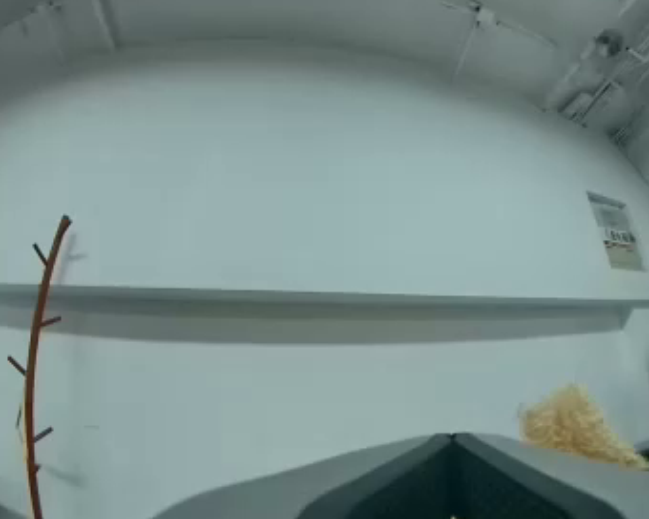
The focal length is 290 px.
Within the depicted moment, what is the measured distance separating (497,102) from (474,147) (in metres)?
0.536

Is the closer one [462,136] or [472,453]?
[472,453]

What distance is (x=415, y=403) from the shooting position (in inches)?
36.61

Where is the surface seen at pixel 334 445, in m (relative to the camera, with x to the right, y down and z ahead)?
(-0.003, 0.627, 0.897)

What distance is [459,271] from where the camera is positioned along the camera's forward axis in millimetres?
977

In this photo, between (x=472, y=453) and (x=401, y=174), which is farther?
(x=401, y=174)

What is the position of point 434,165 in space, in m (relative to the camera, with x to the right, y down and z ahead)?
(0.456, -0.429, 1.185)

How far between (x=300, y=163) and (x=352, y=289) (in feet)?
1.820

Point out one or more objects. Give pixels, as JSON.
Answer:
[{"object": "scrubber", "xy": [583, 422]}]

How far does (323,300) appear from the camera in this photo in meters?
1.035

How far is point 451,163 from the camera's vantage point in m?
1.195

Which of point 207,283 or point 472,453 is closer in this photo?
point 472,453

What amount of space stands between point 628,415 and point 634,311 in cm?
62.8

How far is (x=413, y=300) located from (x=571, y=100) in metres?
1.893

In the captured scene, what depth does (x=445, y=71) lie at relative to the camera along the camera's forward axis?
59.69 inches

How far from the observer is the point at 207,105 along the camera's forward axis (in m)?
1.318

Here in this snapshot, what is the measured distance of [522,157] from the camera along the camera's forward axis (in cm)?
124.0

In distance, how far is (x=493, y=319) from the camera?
103.1 centimetres
